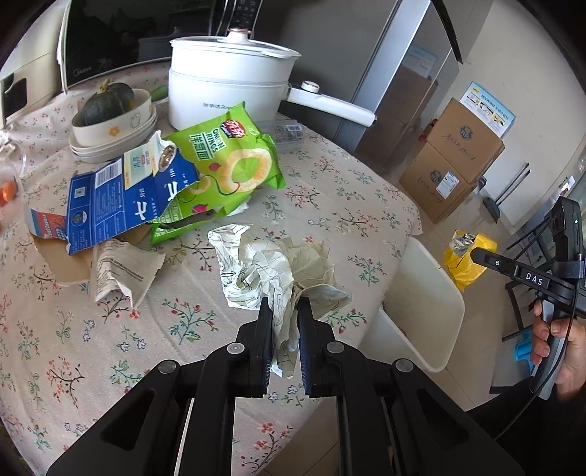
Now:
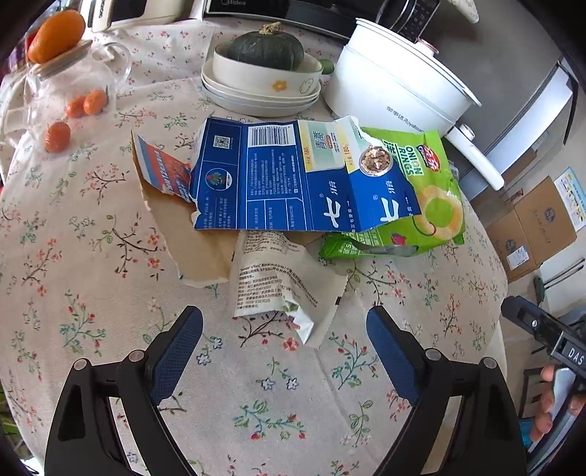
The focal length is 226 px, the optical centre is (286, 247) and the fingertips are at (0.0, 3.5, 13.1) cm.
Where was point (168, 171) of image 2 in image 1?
[50, 224]
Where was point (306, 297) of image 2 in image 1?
[128, 275]
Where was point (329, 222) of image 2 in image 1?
[139, 218]
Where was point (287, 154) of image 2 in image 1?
[116, 182]
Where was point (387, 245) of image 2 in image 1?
[187, 216]
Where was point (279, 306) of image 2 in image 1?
[113, 286]
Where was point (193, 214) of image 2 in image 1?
[67, 246]
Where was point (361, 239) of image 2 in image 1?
[162, 220]
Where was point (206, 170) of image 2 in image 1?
[71, 215]
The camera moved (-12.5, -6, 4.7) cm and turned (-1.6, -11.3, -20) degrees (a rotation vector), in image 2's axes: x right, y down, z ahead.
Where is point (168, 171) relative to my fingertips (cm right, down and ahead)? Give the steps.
Match in image 1: (50, 224)
Lens distortion: too large to triangulate
Depth ≈ 14.6 cm
Right of the camera ≈ -8.9 cm
Down from the camera ≈ -5.7 cm
From the fingertips = (right, down, depth) - fingertips = (-8.9, -5.7, 14.6) - (0.0, 3.5, 13.1) = (-8.9, -9.2, 1.5) cm
Between the fingers? no
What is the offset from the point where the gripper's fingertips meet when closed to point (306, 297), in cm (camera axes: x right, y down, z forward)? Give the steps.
Match in image 1: (128, 275)
Lens distortion: too large to triangulate
Depth ≈ 15.3 cm
Right of the camera = (x - centre x) · depth / focal length = (306 - 286) · 15.3 / 226 = 1.4 cm
Down from the camera = (y - centre y) · depth / focal length = (297 - 247) · 15.3 / 226 = 3.4 cm
From the fingertips = (right, down, depth) - fingertips = (1.4, 3.4, 15.3) - (0.0, 3.5, 13.1) = (1.4, -0.1, 2.2) cm
Between the fingers? no
